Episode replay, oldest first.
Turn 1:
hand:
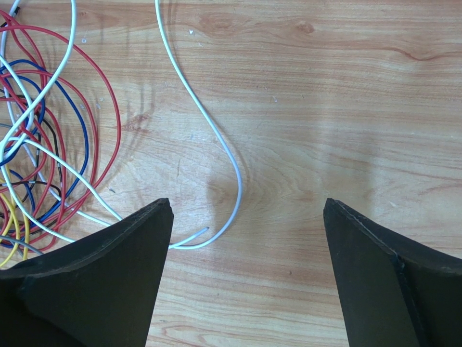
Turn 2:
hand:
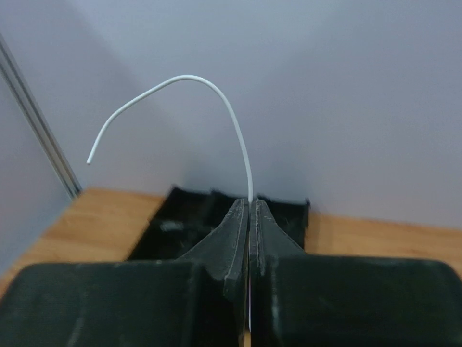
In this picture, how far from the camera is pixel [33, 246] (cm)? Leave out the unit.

89.1

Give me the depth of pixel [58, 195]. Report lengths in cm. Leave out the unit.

96.0

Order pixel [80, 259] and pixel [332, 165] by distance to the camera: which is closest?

pixel [332, 165]

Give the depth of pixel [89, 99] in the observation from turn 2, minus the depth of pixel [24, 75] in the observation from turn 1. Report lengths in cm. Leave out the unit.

60.2

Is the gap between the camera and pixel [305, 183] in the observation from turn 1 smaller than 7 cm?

nope

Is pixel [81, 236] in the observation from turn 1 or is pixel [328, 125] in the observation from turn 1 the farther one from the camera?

pixel [81, 236] in the observation from turn 1

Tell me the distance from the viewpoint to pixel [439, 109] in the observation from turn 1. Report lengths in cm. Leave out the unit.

15.1

